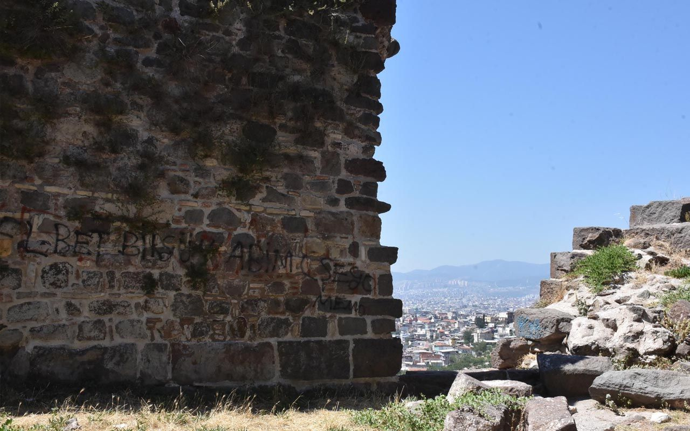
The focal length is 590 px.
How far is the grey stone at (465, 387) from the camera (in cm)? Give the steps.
Endpoints: (448, 401), (489, 386)
Real size ≈ 39.4 cm
Size in the image = √((489 − 448)² + (401 − 386)²) = 44 px
Depth = focal length × real size / size in the image = 590 × 39.4 / 44 = 528.3 cm
